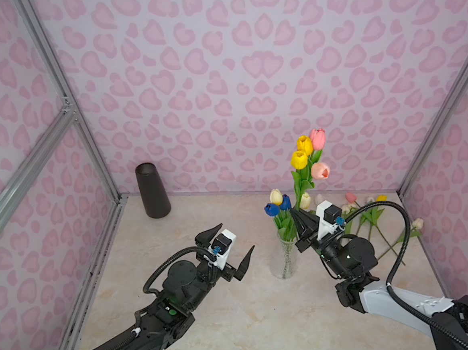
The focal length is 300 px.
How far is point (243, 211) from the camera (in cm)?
117.2
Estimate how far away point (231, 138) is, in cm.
106.7
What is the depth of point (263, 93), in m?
0.948
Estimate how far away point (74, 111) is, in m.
0.932
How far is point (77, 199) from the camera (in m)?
1.013
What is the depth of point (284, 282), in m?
0.980
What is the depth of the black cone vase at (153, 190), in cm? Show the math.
Endpoints: (145, 161), (161, 218)
Actual size: about 22.6 cm
Size in the image = sqrt((161 - 145)^2 + (218 - 161)^2) = 59 px
Distance from the camera = focal length * actual size / size in the image = 300 * 22.6 / 59 = 114.9 cm
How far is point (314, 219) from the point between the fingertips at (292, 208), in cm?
6.8
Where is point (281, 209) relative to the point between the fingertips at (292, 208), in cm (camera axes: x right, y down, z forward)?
-1.9, 0.1, 6.6
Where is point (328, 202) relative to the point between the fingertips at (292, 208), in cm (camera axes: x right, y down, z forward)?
6.5, -1.1, -9.7
